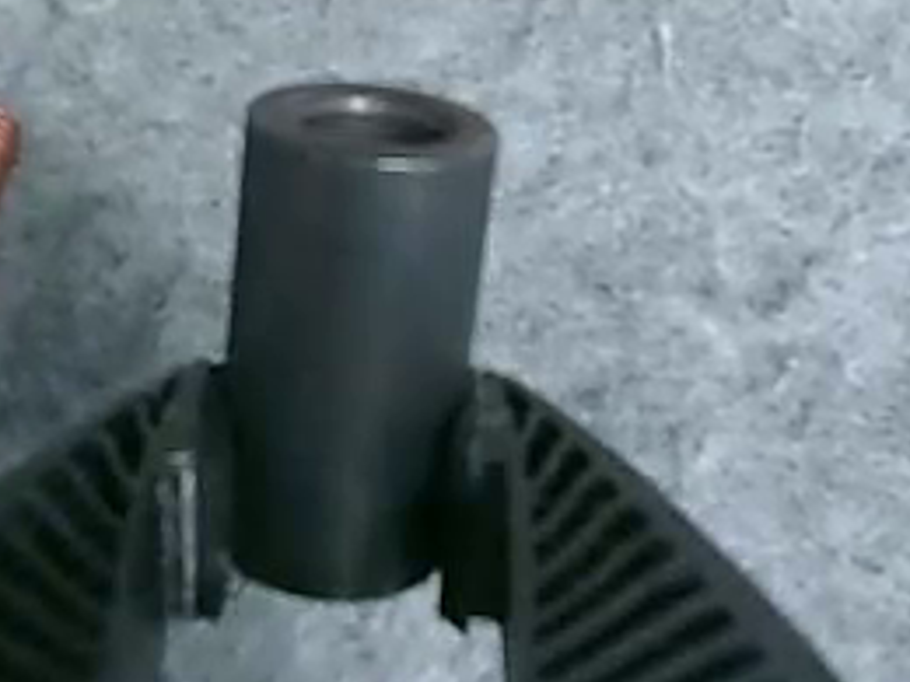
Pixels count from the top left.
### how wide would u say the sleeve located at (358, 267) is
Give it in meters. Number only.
0.018

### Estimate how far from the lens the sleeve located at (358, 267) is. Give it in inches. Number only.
4.3

